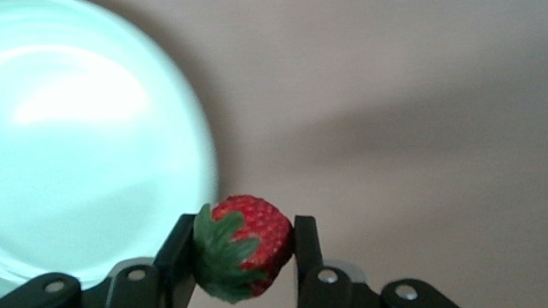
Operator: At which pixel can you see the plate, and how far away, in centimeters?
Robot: (29, 141), 26.2 centimeters
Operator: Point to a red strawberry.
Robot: (244, 245)
